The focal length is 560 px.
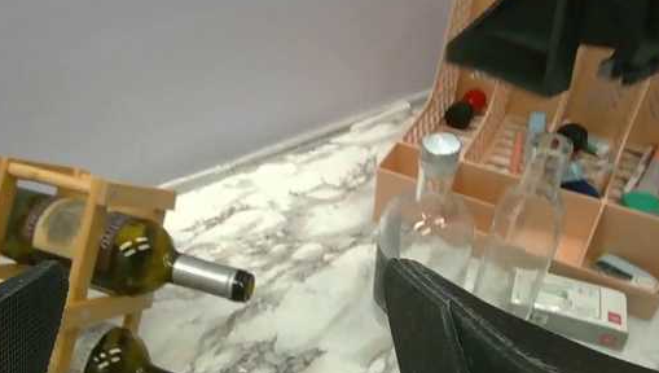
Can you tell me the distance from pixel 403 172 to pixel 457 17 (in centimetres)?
23.4

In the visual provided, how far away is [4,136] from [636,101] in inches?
32.17

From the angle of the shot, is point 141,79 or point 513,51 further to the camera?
point 141,79

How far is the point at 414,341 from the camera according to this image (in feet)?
0.424

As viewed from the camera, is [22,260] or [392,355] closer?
[22,260]

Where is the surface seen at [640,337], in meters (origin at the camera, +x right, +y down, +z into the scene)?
(0.323, 0.159, 0.633)

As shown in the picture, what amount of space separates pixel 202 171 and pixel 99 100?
200 mm

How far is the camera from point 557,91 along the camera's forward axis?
29.7 cm

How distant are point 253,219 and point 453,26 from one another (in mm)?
384

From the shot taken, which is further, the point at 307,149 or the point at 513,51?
the point at 307,149

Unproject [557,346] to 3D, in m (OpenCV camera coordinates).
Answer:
(0.035, 0.025, 0.093)

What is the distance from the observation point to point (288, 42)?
0.804 metres

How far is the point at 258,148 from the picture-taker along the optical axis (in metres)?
0.883

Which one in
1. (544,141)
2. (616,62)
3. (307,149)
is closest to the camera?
(616,62)

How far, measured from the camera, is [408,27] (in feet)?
3.008

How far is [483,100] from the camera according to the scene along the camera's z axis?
93.2cm

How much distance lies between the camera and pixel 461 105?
0.899 meters

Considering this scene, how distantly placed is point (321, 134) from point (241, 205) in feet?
0.666

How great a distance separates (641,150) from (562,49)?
66.4 cm

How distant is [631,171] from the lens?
32.67 inches

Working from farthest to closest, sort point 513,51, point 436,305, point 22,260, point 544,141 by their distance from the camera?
point 22,260
point 544,141
point 513,51
point 436,305

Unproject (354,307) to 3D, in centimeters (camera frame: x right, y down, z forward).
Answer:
(2.6, 13.9, 65.0)

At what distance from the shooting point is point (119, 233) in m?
0.480
